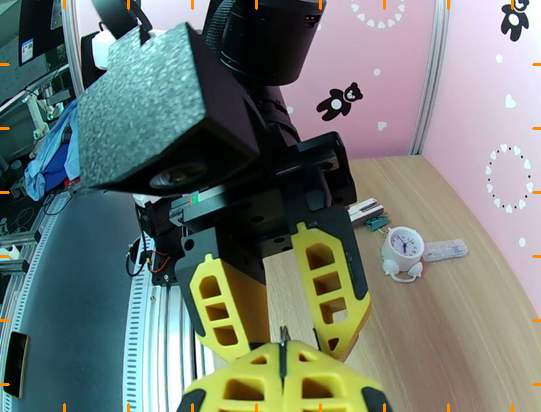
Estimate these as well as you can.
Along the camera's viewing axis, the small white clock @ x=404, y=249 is 0.54 meters out.
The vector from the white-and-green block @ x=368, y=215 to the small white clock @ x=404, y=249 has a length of 0.12 meters.
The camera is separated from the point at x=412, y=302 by 0.48 meters.
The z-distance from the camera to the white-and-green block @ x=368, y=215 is 0.62 meters.
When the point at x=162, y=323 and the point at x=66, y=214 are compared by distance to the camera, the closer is the point at x=162, y=323.
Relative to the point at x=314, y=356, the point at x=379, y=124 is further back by 0.77 meters.
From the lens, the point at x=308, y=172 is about 0.13 meters away.
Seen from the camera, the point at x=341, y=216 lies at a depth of 0.12 meters.
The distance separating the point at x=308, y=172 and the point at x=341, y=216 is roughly 0.03 meters.
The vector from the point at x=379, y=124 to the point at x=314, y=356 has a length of 0.89 meters.
